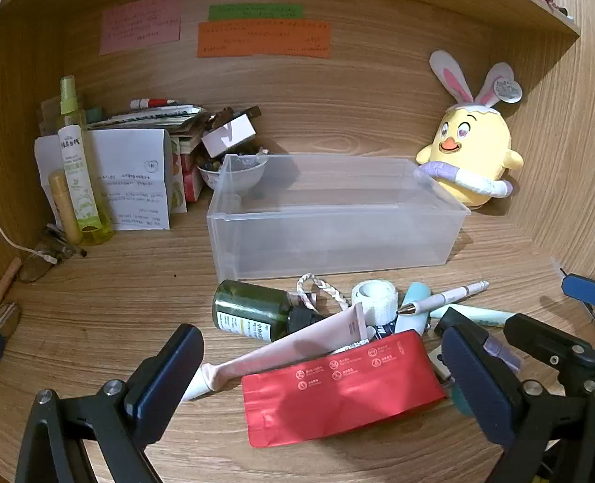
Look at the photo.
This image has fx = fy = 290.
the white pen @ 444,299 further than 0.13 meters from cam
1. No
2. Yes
2
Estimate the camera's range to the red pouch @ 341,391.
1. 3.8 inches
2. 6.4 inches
2
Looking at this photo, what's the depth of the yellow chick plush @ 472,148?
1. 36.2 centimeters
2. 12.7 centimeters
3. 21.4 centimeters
1
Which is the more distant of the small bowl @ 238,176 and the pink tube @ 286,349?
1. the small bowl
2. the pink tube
1
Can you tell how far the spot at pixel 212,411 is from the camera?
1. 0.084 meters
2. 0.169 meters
2
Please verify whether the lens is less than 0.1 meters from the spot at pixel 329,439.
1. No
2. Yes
1
